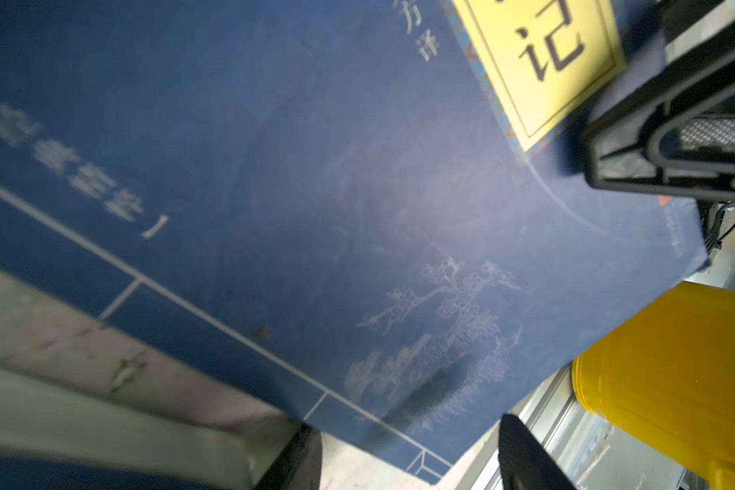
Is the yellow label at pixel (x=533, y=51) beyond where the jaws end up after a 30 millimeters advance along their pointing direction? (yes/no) No.
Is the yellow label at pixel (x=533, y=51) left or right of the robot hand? Right.
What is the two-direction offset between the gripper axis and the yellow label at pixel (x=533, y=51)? 28 millimeters right, then 92 millimeters up.
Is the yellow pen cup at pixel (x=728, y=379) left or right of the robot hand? Right.
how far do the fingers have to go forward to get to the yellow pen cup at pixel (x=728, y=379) ~32 millimeters.
